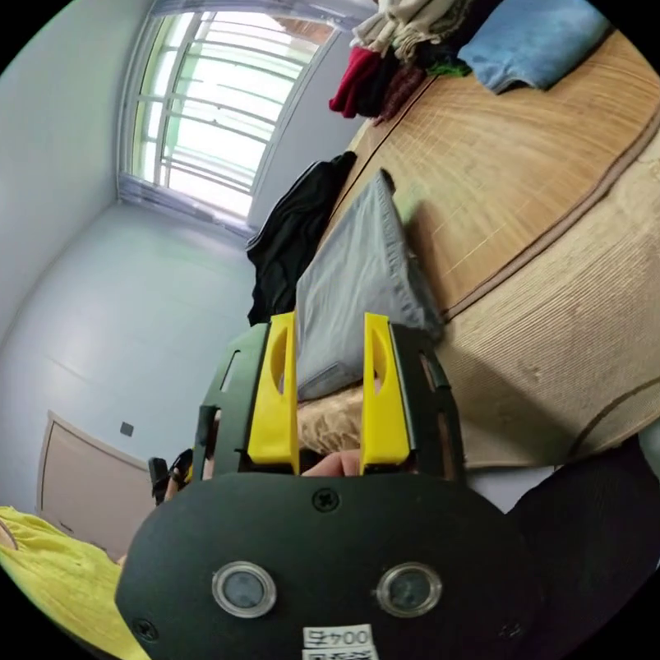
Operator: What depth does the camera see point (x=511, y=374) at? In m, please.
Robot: Approximately 0.122 m.
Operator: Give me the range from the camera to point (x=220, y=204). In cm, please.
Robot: 238.6 cm or so.
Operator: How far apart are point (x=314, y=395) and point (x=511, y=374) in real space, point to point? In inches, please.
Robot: Around 10.9 in, point to point.
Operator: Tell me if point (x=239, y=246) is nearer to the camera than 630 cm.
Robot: yes
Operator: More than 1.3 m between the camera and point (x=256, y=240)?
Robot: no
